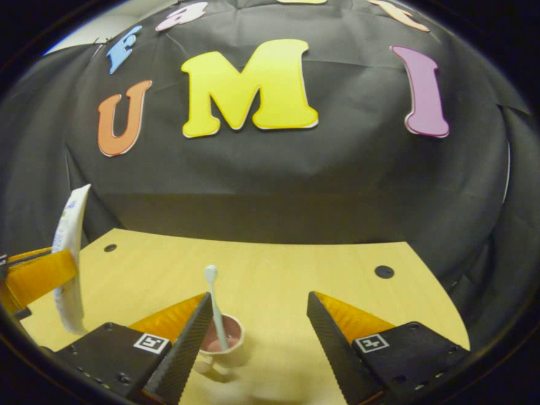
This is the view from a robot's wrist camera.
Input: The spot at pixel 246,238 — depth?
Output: 21.9 inches
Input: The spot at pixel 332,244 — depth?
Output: 20.4 inches
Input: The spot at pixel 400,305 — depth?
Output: 10.3 inches
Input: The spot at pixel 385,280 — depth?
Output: 13.3 inches
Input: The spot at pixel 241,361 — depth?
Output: 7.6 inches
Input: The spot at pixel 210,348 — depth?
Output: 8.0 inches
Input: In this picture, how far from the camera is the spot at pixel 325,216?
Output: 19.2 inches
